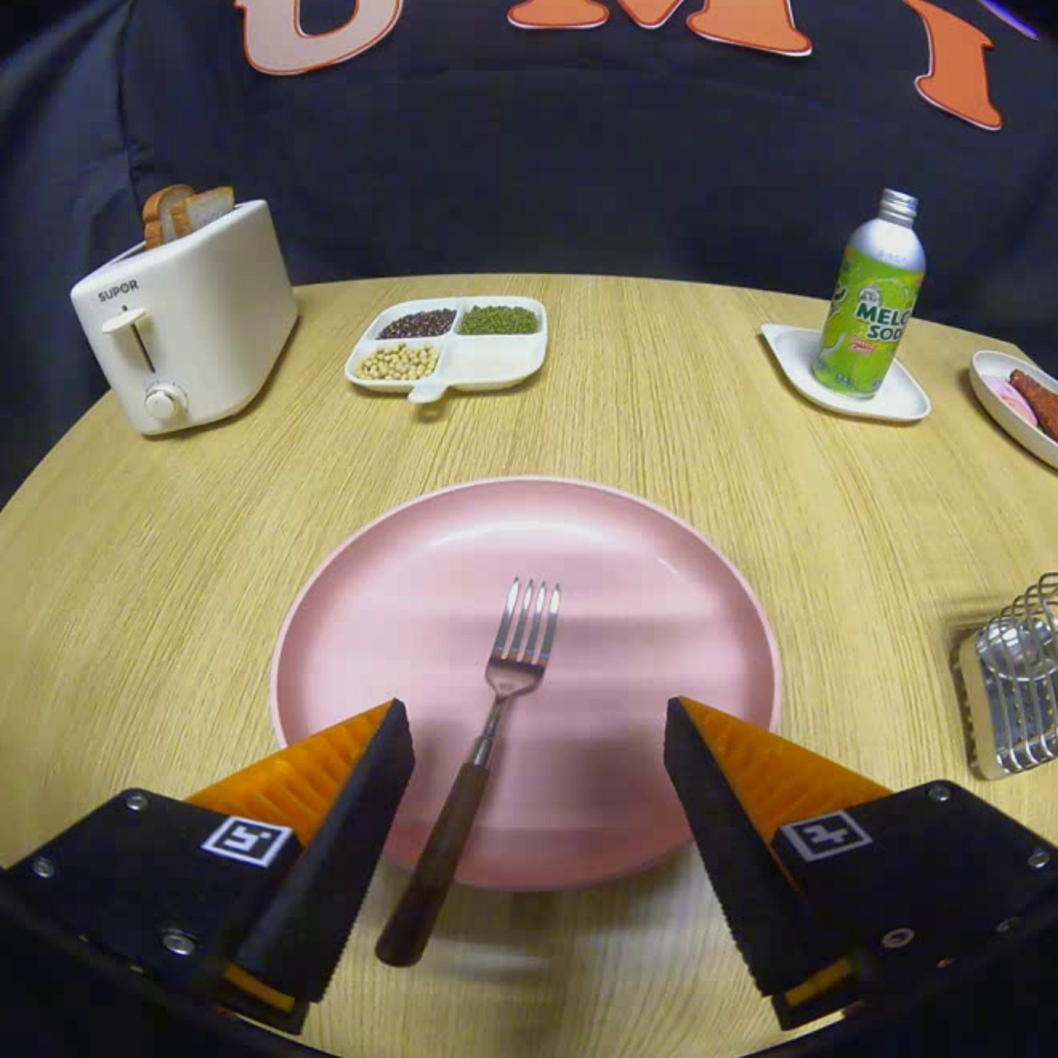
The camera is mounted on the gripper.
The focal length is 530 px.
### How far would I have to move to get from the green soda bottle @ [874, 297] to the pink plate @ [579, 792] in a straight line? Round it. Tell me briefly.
Around 14in, point to point.

